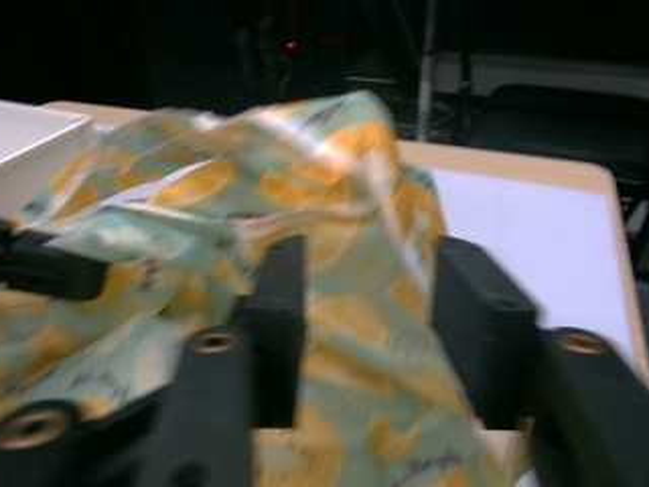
Estimate the distance from the camera to the surface at [149, 29]. Report lengths in m. -> 1.485
Measure the surface at [562, 295] to the surface at [609, 285], straight line. Report lengths in m. -> 0.035
More than 0.2 meters between the camera and the surface at [615, 264]? -> yes
nearer the camera? the surface at [562, 295] or the surface at [449, 39] -> surface at [562, 295]
What is the depth value of the surface at [609, 285] in m? -> 0.293
